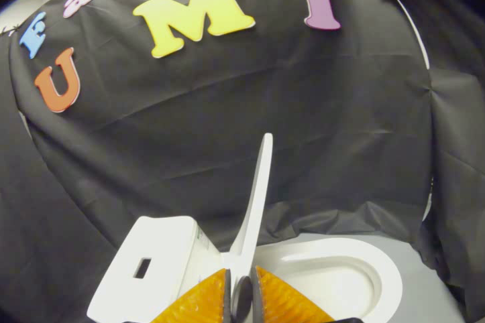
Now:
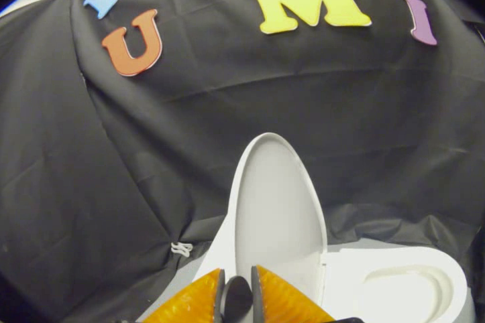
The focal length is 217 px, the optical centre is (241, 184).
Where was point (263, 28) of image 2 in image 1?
[154, 53]
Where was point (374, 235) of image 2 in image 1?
[312, 229]
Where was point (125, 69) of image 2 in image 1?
[55, 106]
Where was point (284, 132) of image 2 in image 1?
[194, 145]
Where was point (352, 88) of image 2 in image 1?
[246, 93]
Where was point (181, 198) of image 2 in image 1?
[123, 217]
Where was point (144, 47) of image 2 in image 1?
[66, 85]
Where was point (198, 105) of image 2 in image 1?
[116, 131]
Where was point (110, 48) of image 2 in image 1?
[41, 87]
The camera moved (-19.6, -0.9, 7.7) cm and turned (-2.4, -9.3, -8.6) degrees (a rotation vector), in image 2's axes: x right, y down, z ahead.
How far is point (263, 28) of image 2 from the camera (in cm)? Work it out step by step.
Match in image 1: (154, 53)
Lens distortion: too large to triangulate
Depth: about 53.1 cm
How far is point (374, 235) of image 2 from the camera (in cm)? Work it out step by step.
Match in image 1: (312, 229)
Lens distortion: too large to triangulate
Depth: about 99.6 cm
